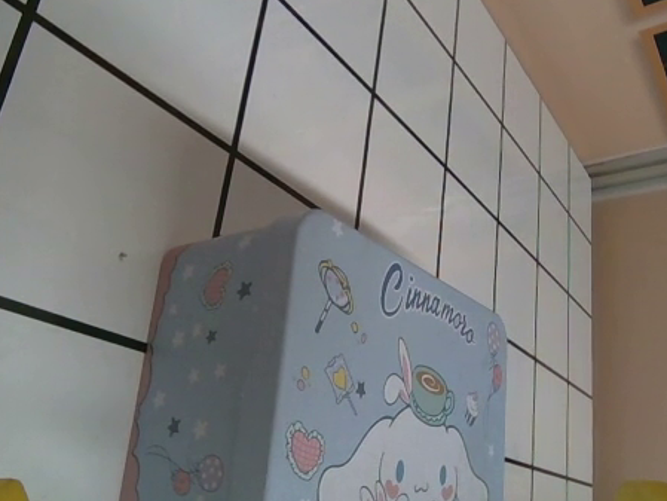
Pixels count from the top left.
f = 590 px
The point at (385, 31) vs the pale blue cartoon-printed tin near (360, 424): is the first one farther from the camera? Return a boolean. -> true
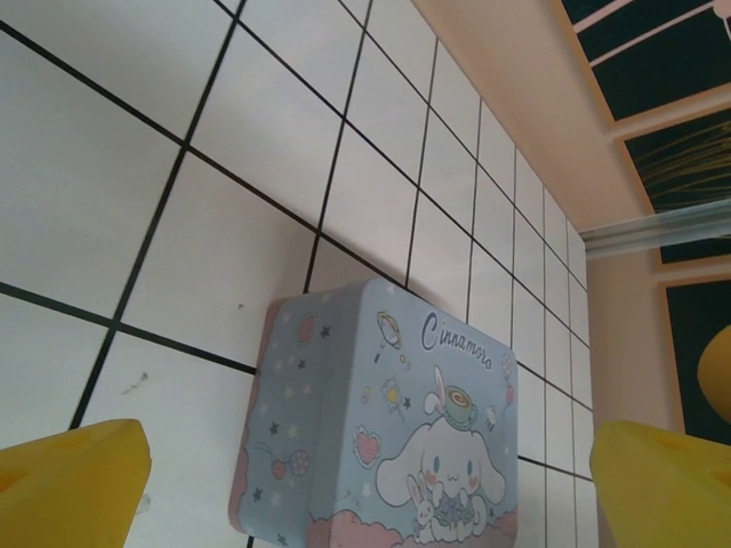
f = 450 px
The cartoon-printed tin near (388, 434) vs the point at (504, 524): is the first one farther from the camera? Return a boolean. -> false
